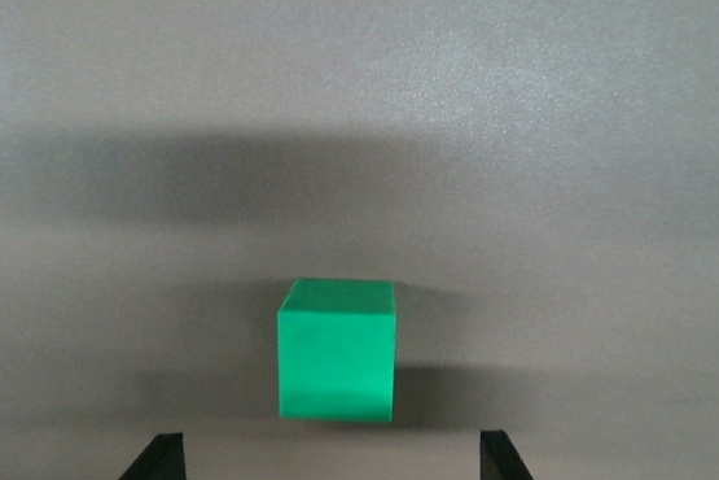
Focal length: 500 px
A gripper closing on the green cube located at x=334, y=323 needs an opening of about 3 cm.
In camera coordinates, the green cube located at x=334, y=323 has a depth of 14 cm.
